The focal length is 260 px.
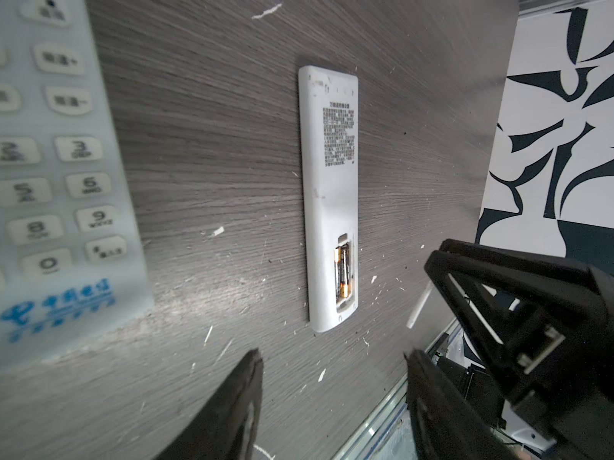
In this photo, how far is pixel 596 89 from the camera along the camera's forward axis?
0.497 meters

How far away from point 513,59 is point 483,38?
0.328 metres

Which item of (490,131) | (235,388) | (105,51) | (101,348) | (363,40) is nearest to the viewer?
(235,388)

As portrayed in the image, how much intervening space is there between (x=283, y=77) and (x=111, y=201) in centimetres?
11.2

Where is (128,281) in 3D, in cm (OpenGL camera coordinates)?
(-6.6, -1.8, -10.5)

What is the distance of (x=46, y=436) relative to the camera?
4.72 inches

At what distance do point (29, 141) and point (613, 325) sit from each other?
0.218 meters

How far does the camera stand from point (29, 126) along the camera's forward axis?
3.20 inches

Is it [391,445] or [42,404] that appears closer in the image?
[42,404]

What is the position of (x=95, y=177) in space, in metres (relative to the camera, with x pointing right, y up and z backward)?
(-0.069, 0.016, -0.092)

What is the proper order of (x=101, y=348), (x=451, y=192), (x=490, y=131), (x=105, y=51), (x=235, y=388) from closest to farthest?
(x=235, y=388) < (x=105, y=51) < (x=101, y=348) < (x=451, y=192) < (x=490, y=131)

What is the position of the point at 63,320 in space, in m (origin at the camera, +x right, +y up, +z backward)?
(-0.079, -0.027, -0.095)

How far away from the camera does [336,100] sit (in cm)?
16.8

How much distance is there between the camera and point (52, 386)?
4.62 inches

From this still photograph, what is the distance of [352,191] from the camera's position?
0.646 feet

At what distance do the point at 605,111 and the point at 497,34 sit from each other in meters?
0.312

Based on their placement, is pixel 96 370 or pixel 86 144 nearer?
pixel 86 144

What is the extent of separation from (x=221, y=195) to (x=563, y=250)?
2.596 feet

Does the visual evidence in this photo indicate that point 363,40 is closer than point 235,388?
No

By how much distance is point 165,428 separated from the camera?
0.154 meters

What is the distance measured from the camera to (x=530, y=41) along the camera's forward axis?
571mm

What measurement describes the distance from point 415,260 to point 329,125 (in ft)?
0.896

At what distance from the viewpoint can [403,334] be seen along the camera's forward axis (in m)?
0.394
